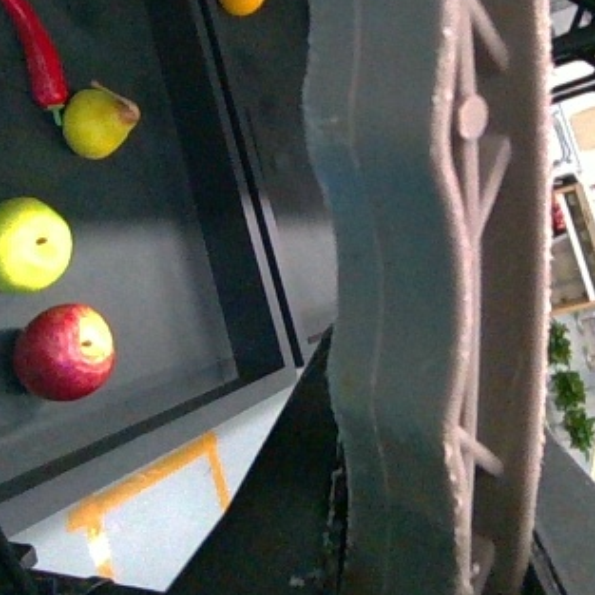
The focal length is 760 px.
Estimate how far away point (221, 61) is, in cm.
101.7
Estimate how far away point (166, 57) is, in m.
1.00
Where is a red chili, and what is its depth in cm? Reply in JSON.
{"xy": [46, 76], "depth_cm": 74.2}
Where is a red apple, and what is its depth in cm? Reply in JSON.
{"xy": [63, 358], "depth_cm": 61.6}
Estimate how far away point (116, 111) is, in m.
0.77
